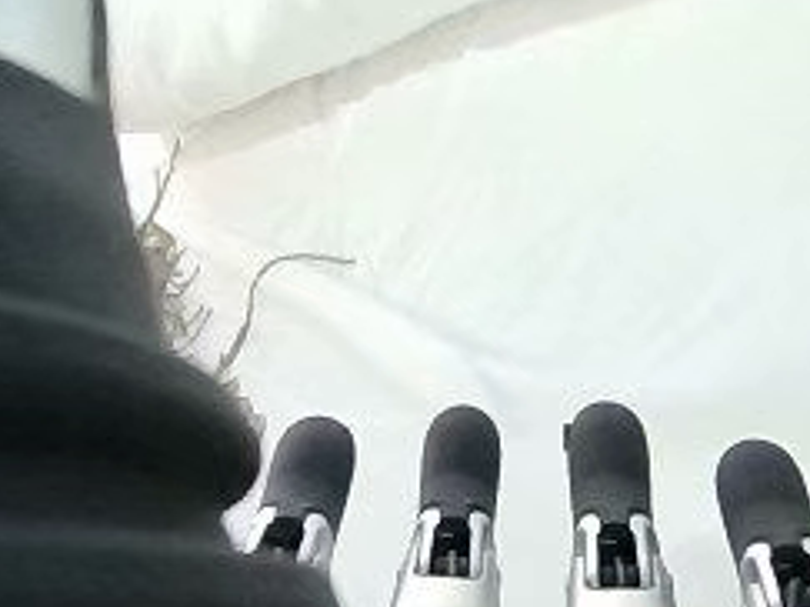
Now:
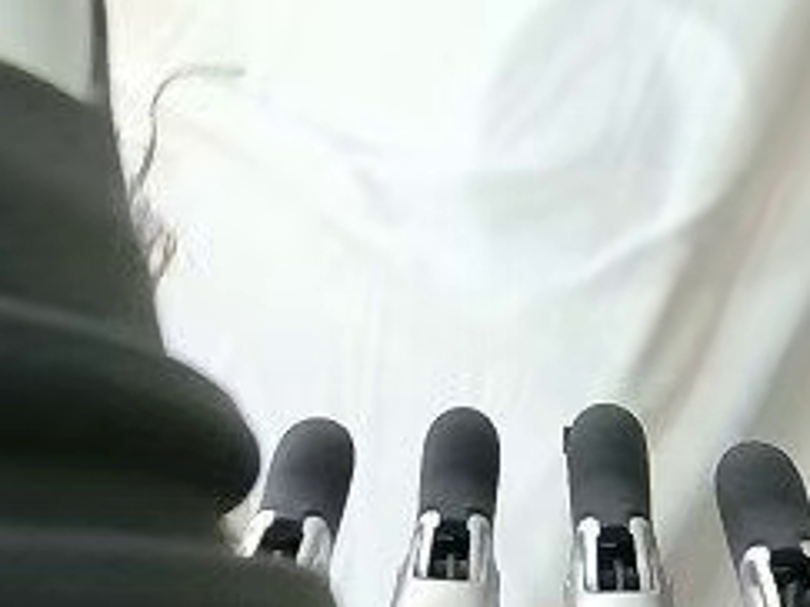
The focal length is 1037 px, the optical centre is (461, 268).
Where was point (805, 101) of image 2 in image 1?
out of view
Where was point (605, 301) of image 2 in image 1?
hidden
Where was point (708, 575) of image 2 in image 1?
out of view
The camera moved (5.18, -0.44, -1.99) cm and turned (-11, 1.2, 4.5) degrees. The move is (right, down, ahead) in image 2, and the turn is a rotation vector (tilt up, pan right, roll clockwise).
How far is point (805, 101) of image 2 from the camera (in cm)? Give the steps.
Match in image 1: out of view, so can't triangulate
Estimated depth: about 39.9 cm
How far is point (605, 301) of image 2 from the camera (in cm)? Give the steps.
Match in image 1: hidden, so can't triangulate
Estimated depth: about 41.8 cm
